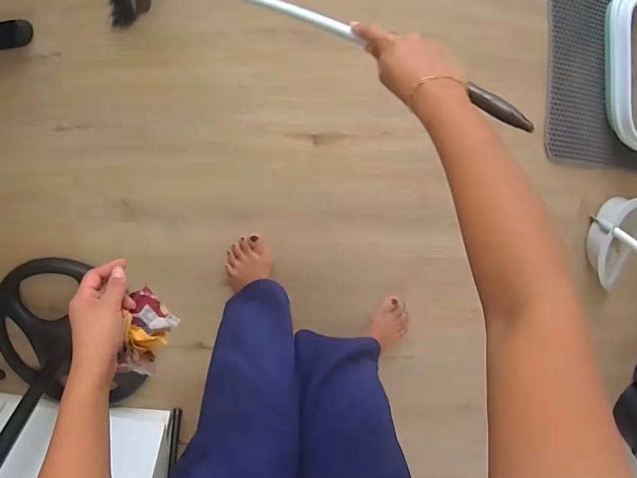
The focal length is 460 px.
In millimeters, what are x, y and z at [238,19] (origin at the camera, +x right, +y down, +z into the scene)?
(-131, -422, 793)

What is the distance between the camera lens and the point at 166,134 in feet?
2.782

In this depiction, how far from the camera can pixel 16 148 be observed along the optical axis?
2.626 ft

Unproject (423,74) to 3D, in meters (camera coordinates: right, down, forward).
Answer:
(0.103, -0.148, 0.393)

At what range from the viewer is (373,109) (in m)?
0.910

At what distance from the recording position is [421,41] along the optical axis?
16.34 inches

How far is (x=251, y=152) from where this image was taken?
0.892 metres

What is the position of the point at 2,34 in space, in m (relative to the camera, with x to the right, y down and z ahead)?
(-0.613, -0.440, 0.698)

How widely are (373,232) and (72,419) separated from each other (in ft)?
2.451

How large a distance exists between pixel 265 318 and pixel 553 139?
774 millimetres

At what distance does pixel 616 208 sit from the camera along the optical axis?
973mm

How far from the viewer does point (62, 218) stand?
34.51 inches

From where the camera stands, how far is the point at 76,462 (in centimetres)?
32.2

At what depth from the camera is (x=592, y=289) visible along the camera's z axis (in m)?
1.125

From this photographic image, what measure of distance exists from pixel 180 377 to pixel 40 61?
0.825 m

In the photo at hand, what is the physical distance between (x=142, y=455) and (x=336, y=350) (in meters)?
0.487

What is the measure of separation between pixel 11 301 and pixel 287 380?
75.1cm
